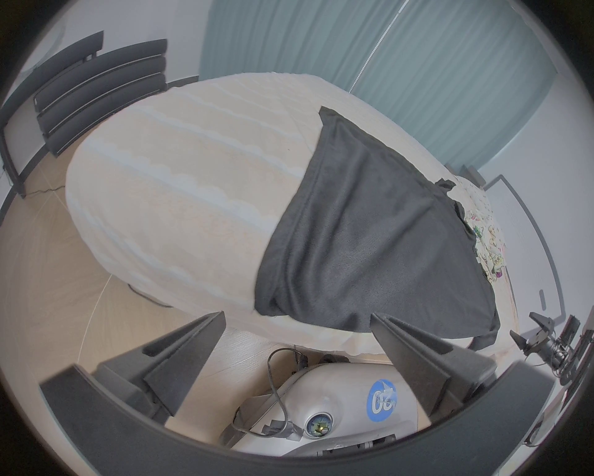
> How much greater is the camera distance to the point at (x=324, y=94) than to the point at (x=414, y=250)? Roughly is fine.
0.33 meters.
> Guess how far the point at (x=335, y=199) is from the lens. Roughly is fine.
0.15 meters.
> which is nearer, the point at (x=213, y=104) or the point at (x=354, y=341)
The point at (x=354, y=341).
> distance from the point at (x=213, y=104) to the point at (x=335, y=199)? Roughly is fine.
0.24 meters.
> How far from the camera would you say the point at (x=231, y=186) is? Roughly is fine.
0.13 meters.
